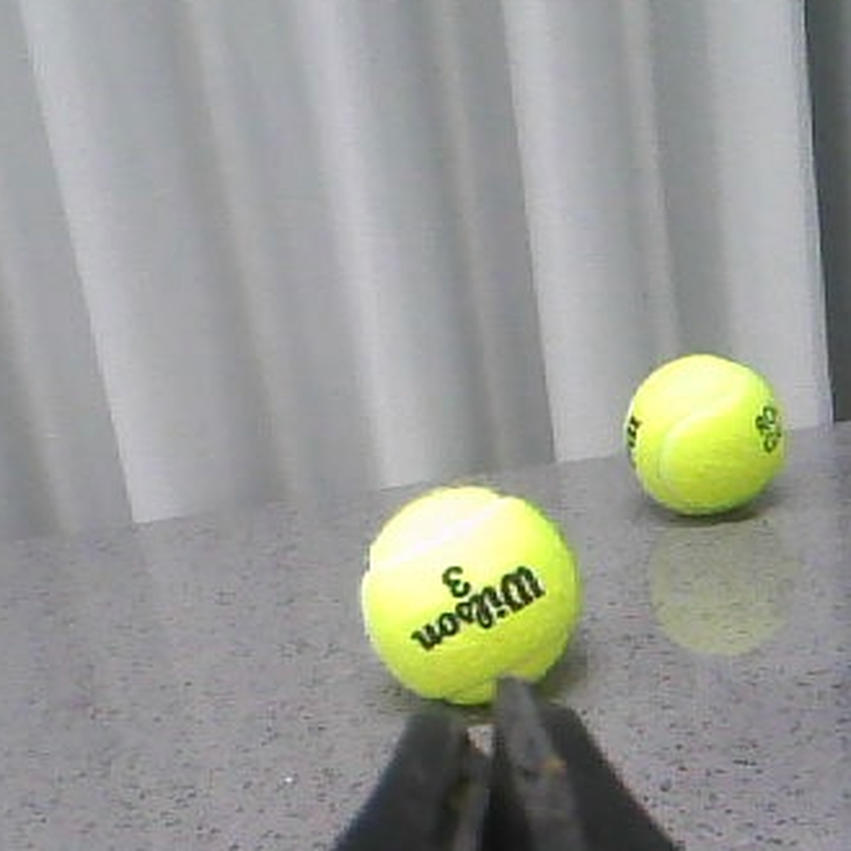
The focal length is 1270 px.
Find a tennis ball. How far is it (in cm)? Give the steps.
Location: (466, 596)
Endpoints: (367, 638), (568, 547)
Size in pixels = √((568 - 367)² + (638 - 547)²) = 221 px
Real size ≈ 6.7 cm
Depth = focal length × real size / size in pixels = 1270 × 6.7 / 221 = 38.5 cm
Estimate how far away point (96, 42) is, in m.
0.62
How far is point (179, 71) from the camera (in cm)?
63.8
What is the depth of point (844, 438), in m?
0.64
